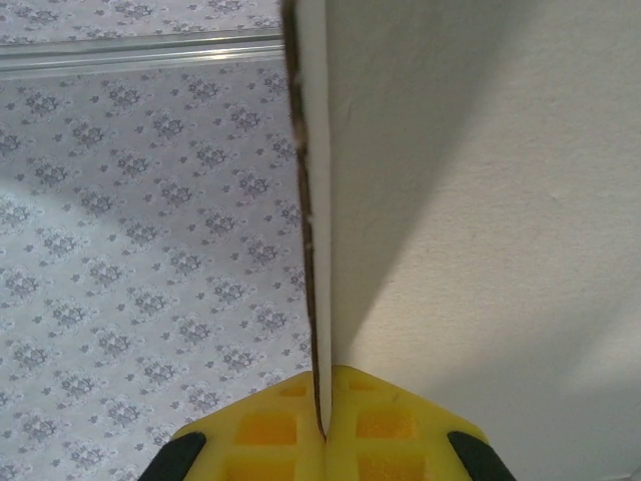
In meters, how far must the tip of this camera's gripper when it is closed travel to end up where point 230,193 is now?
0.608

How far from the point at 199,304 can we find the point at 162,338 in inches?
3.21

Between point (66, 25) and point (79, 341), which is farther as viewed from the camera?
point (79, 341)

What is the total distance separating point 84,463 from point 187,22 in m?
0.719

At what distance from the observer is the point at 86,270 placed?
63.6cm

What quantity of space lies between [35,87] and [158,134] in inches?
8.19

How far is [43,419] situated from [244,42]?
27.39 inches

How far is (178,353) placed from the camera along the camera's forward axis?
2.129 ft

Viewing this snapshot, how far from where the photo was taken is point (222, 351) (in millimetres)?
658

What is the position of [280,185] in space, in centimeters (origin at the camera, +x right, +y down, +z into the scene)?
(-7.1, -9.6, 67.9)

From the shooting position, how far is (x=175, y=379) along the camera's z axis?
64.6 cm

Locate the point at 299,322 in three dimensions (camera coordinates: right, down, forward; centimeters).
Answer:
(-3.8, 14.0, 67.5)

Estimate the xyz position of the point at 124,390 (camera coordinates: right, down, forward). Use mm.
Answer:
(-323, 245, 635)

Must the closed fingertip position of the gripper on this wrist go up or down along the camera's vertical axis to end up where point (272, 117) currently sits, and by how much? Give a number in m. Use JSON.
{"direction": "up", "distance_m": 0.250}

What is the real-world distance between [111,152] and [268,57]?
0.312 m

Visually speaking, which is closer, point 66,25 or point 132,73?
point 66,25

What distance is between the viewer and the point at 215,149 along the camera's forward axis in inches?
26.31

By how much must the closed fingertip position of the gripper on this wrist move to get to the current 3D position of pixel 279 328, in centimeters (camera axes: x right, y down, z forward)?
(-7.3, 11.4, 57.7)

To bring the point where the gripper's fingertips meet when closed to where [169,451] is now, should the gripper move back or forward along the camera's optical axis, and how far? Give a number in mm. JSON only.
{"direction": "back", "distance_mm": 33}

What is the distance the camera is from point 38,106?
0.635 meters

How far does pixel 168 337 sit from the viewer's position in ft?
2.125

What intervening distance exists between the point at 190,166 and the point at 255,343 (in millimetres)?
319

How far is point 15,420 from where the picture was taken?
611 mm

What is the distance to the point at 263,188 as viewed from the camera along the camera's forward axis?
67.6cm

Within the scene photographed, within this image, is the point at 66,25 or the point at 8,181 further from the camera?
the point at 8,181
